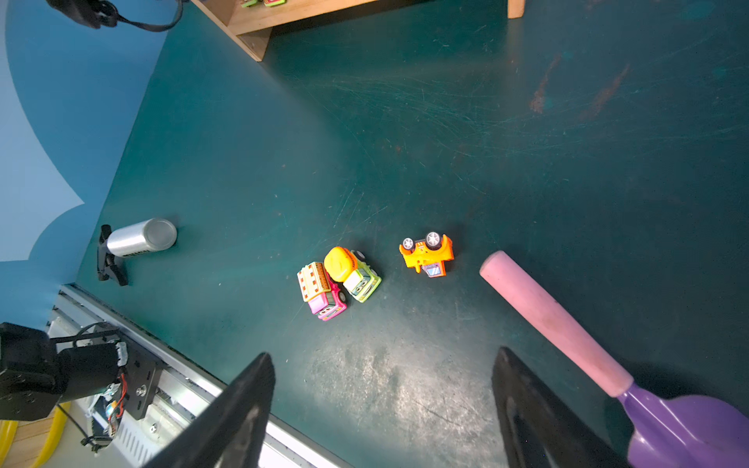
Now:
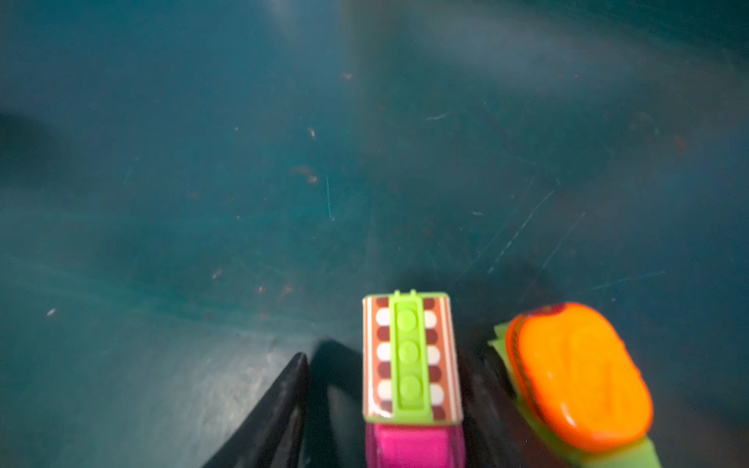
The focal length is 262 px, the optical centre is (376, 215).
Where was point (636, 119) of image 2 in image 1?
[382, 145]
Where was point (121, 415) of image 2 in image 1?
[244, 305]
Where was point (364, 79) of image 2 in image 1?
[288, 166]
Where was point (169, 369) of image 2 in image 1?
[252, 289]
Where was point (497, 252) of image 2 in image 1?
[335, 219]
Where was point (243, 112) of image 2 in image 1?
[252, 197]
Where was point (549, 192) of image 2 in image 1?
[351, 190]
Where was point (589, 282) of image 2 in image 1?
[362, 220]
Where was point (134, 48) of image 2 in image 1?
[209, 184]
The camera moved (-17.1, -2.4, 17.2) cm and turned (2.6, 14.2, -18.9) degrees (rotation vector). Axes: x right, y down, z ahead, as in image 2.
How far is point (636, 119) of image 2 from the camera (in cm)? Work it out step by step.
In image 1: (382, 145)
Lens distortion: small
Corrected for the turn = (382, 145) rotated by (-2.6, -14.2, 18.9) degrees = (338, 152)
Shift in x = 338 − 636 = -298 px
Pixels from centre = 338 − 376 = -38 px
Depth = (focal length × move right − pixels from centre × move ahead) ÷ shift = (262 × (-17.1) − (-38) × 17.2) ÷ (-298) = (-4480.2 − (-653.6)) ÷ (-298) = -3826.6 ÷ (-298) = 12.8 cm
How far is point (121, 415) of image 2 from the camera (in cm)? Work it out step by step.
In image 1: (244, 305)
Lens distortion: small, but non-square pixels can throw off triangulation
Depth by eye ≈ 10.1 cm
